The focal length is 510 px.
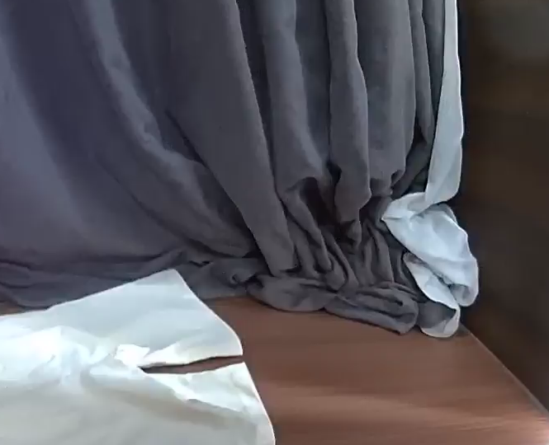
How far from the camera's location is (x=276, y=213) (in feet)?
2.080

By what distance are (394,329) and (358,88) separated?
0.996 feet

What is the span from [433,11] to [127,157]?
434mm

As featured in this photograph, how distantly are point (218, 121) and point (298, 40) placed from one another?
0.448 feet

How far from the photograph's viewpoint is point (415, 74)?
57.4cm

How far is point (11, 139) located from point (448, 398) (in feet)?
1.934

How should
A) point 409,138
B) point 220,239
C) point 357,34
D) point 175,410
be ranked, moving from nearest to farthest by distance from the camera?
1. point 175,410
2. point 357,34
3. point 409,138
4. point 220,239

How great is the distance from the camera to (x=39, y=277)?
2.216ft

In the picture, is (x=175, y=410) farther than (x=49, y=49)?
No

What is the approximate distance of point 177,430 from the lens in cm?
43.4

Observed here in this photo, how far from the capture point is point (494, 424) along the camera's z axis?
0.478 metres

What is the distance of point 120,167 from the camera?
65.7 centimetres

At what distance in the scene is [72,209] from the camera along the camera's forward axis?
0.641 m

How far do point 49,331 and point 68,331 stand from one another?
0.076 ft

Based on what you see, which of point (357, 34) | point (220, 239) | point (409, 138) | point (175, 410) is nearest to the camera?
point (175, 410)

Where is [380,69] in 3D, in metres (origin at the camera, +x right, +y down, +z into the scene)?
(0.122, -0.170, 0.540)

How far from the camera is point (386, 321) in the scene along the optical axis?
654 millimetres

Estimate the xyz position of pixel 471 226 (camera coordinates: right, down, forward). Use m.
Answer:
(0.262, -0.008, 0.649)

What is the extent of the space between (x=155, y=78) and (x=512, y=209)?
456mm

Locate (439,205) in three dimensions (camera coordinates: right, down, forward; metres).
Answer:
(0.222, -0.032, 0.668)

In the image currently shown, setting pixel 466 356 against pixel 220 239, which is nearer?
pixel 466 356

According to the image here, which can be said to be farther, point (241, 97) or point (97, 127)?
point (97, 127)

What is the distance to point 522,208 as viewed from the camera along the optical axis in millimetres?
555
